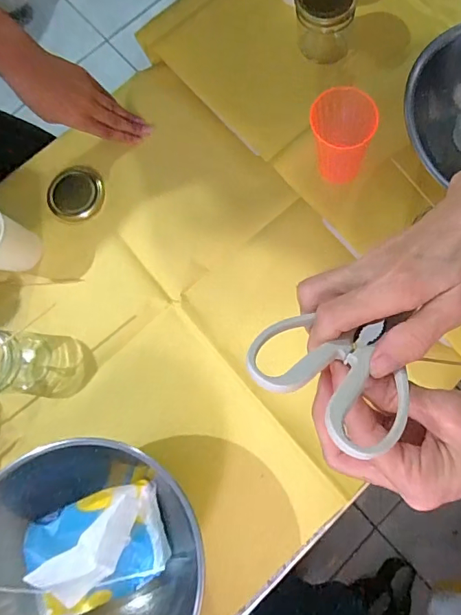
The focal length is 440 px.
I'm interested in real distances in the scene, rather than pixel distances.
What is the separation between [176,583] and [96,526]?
11.5 cm

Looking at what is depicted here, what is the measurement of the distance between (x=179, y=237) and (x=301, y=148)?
0.633 ft

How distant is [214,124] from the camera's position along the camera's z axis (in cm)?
55.5

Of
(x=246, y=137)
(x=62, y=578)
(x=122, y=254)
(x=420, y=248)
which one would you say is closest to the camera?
(x=420, y=248)

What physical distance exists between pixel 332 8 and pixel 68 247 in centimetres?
43.7

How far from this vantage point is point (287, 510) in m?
0.521

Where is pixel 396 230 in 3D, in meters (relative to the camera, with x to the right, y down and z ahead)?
(0.203, -0.096, 0.488)

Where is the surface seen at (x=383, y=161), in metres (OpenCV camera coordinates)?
(0.193, -0.184, 0.495)

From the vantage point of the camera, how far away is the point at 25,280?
0.616 meters

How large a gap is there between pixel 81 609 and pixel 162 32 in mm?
656

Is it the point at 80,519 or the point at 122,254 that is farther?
the point at 122,254

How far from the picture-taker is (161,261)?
22.78 inches

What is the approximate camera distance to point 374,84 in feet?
1.659

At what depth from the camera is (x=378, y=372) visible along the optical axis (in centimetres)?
22.9

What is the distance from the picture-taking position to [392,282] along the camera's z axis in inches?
8.72

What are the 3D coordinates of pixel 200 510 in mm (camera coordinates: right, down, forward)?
(-21, 216, 532)

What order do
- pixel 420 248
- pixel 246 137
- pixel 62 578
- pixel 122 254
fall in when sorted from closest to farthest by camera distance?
pixel 420 248, pixel 62 578, pixel 246 137, pixel 122 254

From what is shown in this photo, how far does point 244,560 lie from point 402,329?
39.3 cm

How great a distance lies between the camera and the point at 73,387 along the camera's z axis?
584mm

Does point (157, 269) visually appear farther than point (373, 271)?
Yes

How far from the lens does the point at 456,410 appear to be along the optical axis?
0.721ft

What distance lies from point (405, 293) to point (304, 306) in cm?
5.9

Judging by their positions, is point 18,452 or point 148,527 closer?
point 148,527
